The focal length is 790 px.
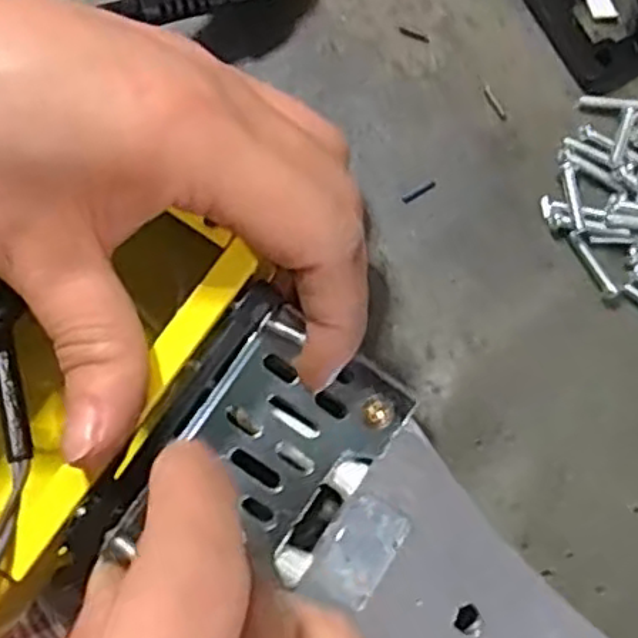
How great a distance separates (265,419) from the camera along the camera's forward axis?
201 millimetres

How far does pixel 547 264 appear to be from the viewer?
23.3 cm

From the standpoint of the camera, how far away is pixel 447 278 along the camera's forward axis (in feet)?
0.762

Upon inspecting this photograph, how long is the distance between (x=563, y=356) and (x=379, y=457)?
2.58 inches

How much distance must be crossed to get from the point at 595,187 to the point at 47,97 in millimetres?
159

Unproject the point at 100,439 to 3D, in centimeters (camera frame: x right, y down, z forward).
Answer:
(-4.6, 2.5, 16.8)

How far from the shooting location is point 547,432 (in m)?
0.223

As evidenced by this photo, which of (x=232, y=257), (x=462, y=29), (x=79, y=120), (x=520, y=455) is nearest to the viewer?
(x=79, y=120)

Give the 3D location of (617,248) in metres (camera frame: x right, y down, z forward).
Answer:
(0.088, -0.021, 0.233)

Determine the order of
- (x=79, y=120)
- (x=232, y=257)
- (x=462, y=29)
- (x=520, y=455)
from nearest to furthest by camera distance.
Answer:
(x=79, y=120), (x=232, y=257), (x=520, y=455), (x=462, y=29)

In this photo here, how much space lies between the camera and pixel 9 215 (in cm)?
16.4

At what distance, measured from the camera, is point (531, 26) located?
0.252m

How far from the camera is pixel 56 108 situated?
0.154m

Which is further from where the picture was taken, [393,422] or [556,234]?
[556,234]

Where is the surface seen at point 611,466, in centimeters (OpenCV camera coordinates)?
(8.1, 4.1, 22.1)

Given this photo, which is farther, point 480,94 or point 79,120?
point 480,94

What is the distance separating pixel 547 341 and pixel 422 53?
0.098 m

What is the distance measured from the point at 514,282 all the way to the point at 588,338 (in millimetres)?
26

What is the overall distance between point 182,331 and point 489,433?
3.63 inches

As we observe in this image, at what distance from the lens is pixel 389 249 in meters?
0.234

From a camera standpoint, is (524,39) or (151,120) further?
(524,39)

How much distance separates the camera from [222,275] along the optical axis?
0.190 metres
